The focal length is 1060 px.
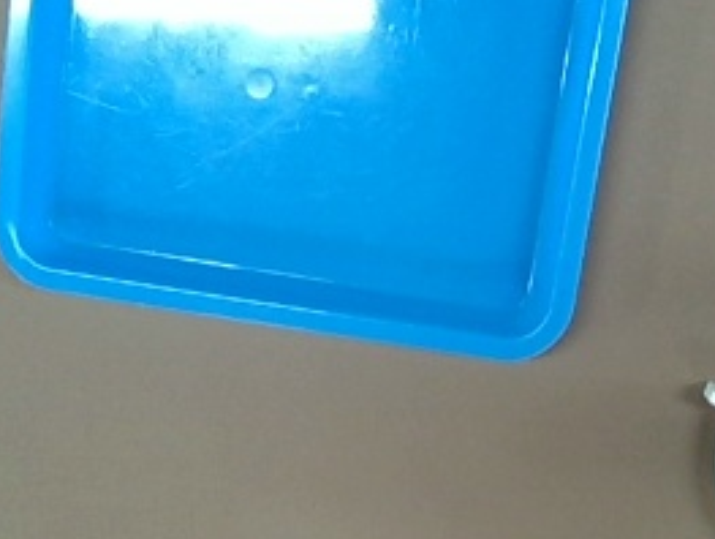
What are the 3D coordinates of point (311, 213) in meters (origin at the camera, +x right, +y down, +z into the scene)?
(-0.026, -0.032, 0.619)

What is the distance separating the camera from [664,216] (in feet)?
1.964

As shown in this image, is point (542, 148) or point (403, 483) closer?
point (542, 148)

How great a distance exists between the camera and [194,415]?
0.645 meters

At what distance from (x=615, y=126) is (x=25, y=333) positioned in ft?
1.216

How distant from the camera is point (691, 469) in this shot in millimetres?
619

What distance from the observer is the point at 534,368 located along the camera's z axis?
2.033ft

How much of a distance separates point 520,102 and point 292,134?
0.433 ft

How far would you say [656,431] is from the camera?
2.026ft

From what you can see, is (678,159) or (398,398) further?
(398,398)

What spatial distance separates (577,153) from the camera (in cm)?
57.4

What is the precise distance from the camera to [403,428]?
0.633 meters

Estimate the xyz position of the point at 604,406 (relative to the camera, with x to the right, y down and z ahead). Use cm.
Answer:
(14.8, 8.2, 61.9)

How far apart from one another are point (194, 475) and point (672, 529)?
11.57 inches

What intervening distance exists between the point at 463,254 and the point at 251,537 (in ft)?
0.720

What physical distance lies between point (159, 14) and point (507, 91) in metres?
0.202

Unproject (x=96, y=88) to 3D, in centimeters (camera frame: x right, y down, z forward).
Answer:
(-14.9, -10.4, 62.1)

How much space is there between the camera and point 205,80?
61.4 centimetres

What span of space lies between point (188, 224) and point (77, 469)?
16.9cm

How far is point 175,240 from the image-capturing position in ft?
2.067
